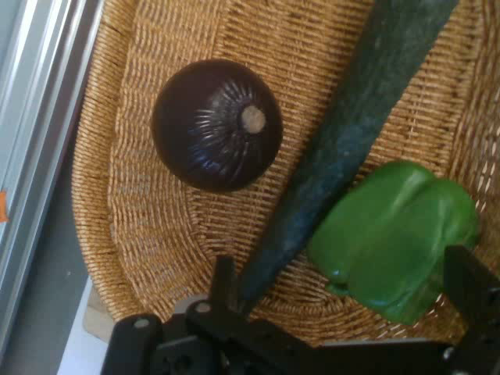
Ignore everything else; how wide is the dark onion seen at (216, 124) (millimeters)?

Maybe 80 mm.

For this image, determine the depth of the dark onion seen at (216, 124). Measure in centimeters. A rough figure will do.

Depth: 27 cm.

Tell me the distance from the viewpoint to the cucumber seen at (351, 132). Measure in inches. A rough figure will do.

Depth: 11 in.

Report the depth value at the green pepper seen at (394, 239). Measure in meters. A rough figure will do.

The camera is 0.24 m from the green pepper seen at (394, 239).

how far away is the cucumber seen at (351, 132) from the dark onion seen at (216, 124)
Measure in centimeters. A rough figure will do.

Straight line: 8 cm.

